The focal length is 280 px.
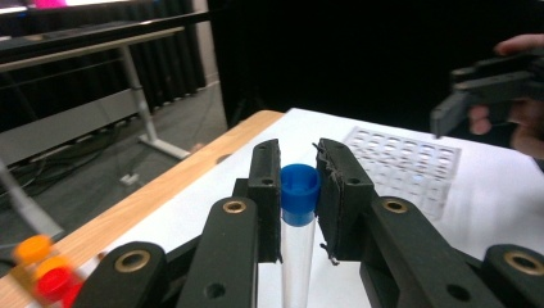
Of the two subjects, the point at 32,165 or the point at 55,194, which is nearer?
the point at 55,194

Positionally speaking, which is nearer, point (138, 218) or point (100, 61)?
point (138, 218)

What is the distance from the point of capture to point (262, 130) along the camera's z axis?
2.208ft

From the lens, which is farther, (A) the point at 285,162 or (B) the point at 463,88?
(A) the point at 285,162

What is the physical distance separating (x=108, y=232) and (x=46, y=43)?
0.805 metres

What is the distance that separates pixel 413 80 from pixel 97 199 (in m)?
1.545

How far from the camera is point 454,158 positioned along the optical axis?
379mm

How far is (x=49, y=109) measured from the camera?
163.9 cm

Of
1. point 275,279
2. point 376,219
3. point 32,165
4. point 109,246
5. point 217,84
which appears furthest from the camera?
point 217,84

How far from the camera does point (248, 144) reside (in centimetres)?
58.2

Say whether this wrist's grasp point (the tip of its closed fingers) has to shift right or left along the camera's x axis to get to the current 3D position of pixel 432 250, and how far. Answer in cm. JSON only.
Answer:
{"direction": "right", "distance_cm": 2.0}

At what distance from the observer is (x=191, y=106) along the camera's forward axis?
239.4cm

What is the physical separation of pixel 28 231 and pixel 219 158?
1.265 metres

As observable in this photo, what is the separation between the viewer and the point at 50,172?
164.8 cm

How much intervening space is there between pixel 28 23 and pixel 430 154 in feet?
6.755

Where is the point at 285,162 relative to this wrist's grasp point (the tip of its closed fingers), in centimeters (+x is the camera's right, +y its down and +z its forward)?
(1.6, 0.9, 40.5)

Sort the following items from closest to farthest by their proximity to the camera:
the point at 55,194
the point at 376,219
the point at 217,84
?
the point at 376,219
the point at 55,194
the point at 217,84

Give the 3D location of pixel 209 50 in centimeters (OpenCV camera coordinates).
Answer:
(-59.5, -100.5, 269.9)

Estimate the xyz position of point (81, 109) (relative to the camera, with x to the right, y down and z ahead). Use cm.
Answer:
(-101.9, -23.8, 148.4)

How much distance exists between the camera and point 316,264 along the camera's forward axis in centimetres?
32.9

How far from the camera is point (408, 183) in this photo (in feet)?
1.245

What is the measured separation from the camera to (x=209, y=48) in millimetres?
2689

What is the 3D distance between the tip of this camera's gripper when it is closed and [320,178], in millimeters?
24

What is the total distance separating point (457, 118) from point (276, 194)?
23.3cm

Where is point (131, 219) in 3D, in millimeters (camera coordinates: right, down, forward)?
(-221, 105, 439)

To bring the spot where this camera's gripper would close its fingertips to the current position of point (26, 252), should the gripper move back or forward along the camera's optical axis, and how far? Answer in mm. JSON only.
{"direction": "forward", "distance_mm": 100}

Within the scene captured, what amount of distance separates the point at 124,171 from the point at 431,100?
1599 mm
